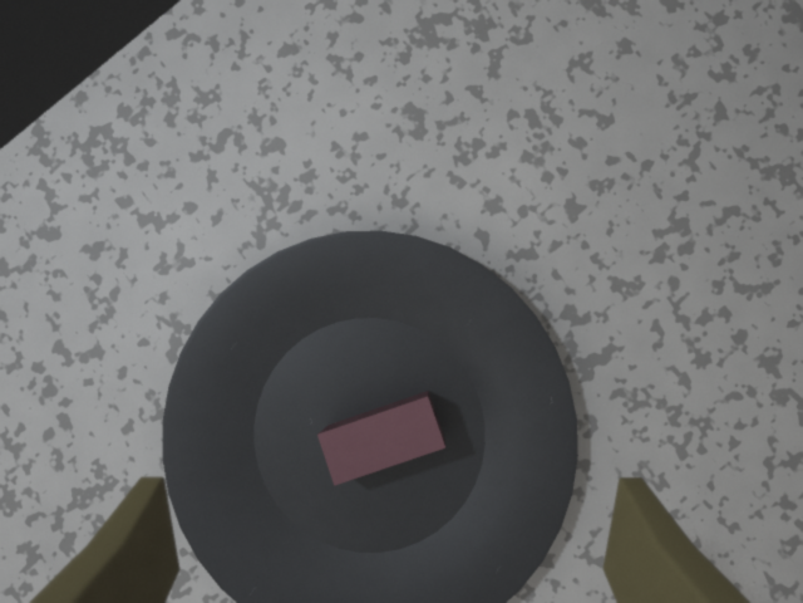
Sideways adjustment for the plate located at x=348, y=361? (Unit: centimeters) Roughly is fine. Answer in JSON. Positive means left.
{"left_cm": 3}

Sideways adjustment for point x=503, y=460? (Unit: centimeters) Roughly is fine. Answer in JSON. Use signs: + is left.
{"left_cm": -7}

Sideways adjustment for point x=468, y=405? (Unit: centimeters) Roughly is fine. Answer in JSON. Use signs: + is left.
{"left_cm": -5}

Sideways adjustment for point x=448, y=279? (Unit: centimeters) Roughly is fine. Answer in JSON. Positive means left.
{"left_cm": -4}

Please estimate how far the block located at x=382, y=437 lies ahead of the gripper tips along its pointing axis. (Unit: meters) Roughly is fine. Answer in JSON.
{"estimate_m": 0.21}

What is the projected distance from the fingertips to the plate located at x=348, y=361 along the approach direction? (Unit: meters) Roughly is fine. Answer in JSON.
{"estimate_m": 0.26}

